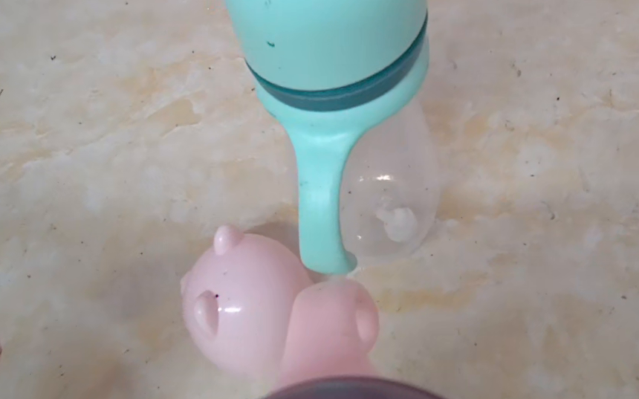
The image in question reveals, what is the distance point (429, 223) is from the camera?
0.285 meters

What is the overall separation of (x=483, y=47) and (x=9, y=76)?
0.390 meters

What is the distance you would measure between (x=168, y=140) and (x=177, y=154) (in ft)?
0.054

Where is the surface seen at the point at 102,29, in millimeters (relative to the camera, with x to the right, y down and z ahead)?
(-189, -138, 455)

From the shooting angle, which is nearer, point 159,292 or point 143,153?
point 159,292

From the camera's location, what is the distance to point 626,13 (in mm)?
341

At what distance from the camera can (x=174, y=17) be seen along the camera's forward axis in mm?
447

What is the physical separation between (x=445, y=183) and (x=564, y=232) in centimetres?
7.1

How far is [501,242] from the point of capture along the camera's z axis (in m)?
0.272

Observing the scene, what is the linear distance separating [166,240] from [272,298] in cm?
11.4

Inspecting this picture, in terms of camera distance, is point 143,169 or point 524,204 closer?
point 524,204

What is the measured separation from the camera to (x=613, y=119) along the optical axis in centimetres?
29.9

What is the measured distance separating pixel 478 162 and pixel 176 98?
231 mm

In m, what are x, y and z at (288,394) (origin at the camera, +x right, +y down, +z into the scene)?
(-0.005, 0.029, 0.078)

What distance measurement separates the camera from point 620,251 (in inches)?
10.10

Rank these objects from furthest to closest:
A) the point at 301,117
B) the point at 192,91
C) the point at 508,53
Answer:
the point at 192,91 > the point at 508,53 > the point at 301,117

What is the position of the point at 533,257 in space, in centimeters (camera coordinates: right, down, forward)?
(11.6, 3.0, 26.4)

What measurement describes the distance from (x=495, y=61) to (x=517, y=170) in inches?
3.39

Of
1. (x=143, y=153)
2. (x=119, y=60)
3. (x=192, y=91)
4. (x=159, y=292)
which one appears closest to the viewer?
(x=159, y=292)

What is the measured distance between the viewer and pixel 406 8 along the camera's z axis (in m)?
0.161

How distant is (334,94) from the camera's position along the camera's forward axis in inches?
6.73

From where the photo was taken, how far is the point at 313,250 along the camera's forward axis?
0.193 m
